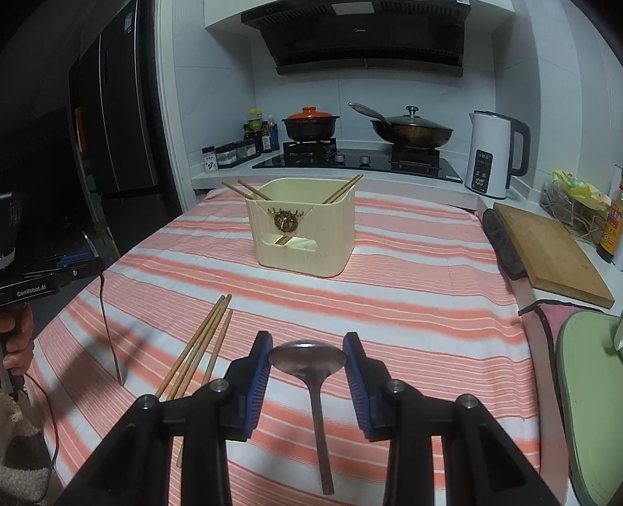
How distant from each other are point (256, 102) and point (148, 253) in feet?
3.691

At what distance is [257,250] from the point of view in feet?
1.423

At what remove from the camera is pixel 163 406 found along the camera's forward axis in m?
0.057

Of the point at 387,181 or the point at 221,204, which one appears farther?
the point at 221,204

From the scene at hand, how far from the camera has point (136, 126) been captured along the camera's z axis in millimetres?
806

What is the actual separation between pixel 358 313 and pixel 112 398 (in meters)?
0.361

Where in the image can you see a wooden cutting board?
(551,250)

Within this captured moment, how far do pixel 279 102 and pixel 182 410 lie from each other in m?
1.447

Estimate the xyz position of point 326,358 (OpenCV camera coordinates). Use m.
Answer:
(0.007, 0.048, 0.106)

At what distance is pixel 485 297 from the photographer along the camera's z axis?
31.5 cm

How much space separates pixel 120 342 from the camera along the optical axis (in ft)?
0.950

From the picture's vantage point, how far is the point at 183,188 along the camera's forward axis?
897 millimetres

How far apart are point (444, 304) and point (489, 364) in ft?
0.382

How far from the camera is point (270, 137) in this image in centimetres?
121.9

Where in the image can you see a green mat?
(596, 397)

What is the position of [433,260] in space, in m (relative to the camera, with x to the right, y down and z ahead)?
(0.223, 0.010, 0.419)

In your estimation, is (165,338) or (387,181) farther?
(387,181)

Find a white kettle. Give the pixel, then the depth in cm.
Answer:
[490,152], 51.1 cm

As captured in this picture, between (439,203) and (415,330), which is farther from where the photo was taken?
(439,203)

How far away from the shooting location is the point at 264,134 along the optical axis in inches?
47.26
